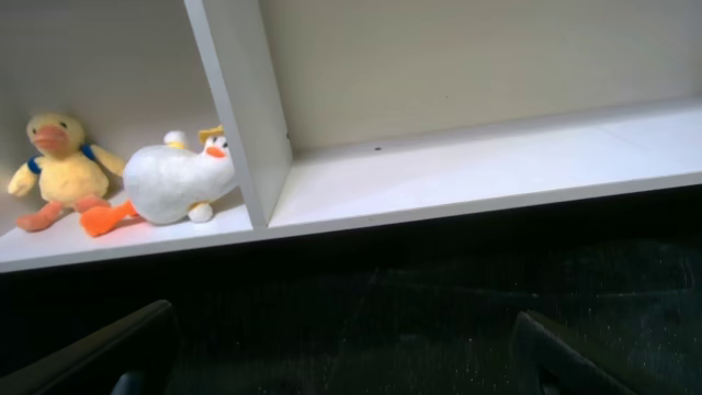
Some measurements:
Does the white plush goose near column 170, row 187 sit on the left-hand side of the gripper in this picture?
Yes
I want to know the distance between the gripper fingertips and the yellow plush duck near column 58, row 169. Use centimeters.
44.4
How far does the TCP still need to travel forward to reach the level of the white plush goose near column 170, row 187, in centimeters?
21.8
